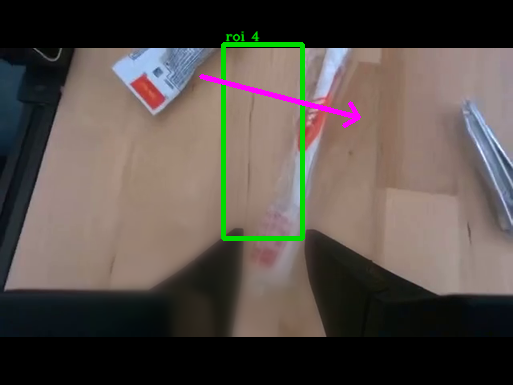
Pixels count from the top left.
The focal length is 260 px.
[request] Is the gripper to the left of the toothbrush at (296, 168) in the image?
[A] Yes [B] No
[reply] A
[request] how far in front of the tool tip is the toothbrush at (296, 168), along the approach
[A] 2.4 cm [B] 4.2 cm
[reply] B
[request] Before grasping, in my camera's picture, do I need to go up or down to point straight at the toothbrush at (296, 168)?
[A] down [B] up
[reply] B
